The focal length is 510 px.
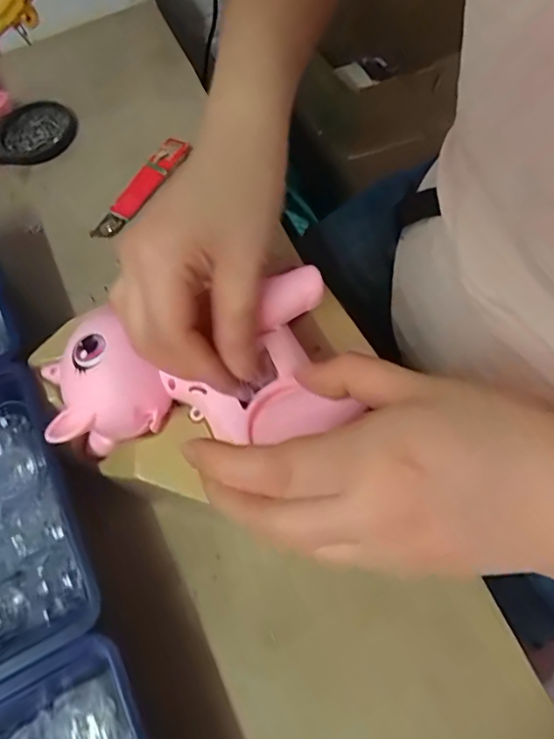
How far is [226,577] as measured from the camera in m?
0.294

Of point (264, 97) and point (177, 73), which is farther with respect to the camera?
point (177, 73)

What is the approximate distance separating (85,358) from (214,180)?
4.38 inches

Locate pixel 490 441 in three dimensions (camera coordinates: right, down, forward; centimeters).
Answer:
(7.1, 2.2, 18.8)

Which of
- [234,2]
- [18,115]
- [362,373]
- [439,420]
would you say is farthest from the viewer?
[18,115]

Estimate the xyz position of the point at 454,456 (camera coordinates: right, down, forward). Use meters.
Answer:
(0.058, 0.027, 0.184)

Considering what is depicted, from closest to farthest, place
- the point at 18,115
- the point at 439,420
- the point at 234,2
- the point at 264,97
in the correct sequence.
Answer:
the point at 439,420 → the point at 264,97 → the point at 234,2 → the point at 18,115

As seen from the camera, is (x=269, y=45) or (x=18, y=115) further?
(x=18, y=115)

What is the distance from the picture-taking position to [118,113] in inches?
16.84

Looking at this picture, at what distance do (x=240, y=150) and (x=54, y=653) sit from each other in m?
0.235

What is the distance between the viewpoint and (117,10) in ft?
1.541

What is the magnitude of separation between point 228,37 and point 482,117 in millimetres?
145

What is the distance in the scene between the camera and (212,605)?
29.1cm

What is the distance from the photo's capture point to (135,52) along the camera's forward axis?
447mm

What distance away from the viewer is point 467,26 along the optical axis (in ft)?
0.843

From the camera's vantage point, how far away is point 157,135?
16.61 inches

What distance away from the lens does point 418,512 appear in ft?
0.613

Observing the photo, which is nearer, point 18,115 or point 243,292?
point 243,292

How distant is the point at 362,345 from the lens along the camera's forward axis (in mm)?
304

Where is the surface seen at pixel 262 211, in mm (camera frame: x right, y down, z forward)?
(-7, -72, 222)

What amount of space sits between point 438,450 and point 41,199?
36.6cm

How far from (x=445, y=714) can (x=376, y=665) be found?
34mm

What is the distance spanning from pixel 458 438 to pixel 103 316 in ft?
0.584
